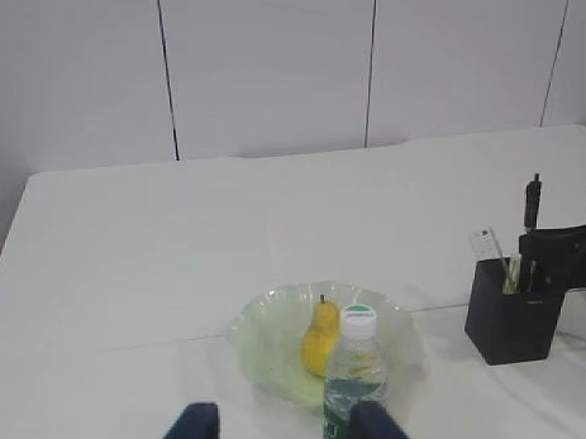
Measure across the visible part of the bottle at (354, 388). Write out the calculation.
True span ≈ 5.3 cm
Edges: (326, 387), (385, 391)
Apparent span = √((385 − 326)² + (391 − 387)²) = 59 px
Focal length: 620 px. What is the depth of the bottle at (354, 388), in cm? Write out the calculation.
Distance from the camera = focal length × true span / apparent span = 620 × 5.3 / 59 = 55.7 cm
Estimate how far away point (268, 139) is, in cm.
129.5
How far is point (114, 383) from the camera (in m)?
0.73
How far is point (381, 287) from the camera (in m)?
0.88
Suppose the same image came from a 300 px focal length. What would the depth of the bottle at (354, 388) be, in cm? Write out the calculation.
Distance from the camera = focal length × true span / apparent span = 300 × 5.3 / 59 = 26.9 cm
